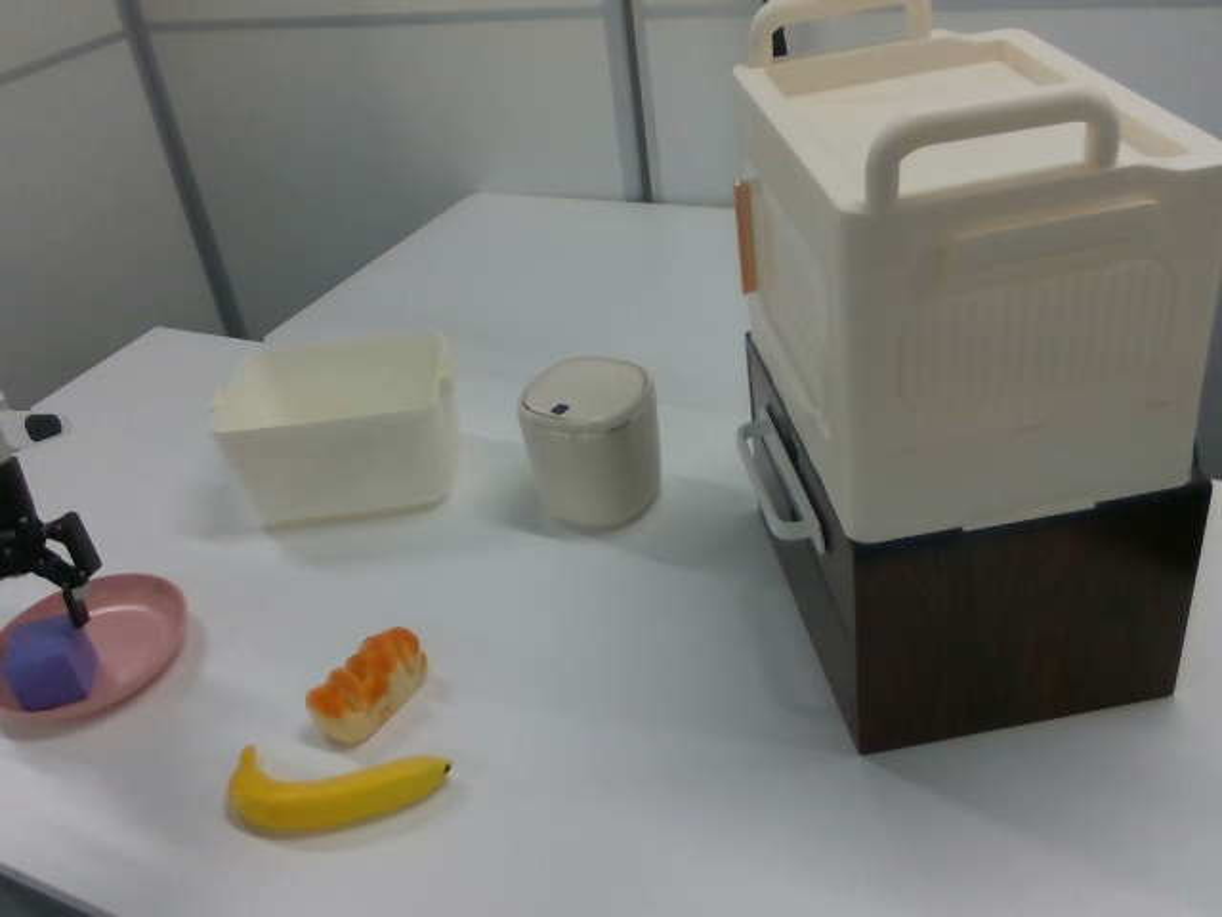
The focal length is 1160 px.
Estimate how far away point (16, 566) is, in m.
1.052
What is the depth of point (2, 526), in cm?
102.8
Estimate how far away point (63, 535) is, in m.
1.048
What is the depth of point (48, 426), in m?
1.059
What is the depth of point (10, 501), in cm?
103.2
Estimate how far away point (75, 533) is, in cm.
106.2
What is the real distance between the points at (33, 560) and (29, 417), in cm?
12.9
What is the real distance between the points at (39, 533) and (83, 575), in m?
0.054
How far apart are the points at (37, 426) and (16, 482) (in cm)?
5.3
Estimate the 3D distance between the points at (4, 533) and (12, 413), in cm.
10.9
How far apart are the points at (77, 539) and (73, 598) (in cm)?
5.6
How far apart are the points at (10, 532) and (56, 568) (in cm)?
5.3
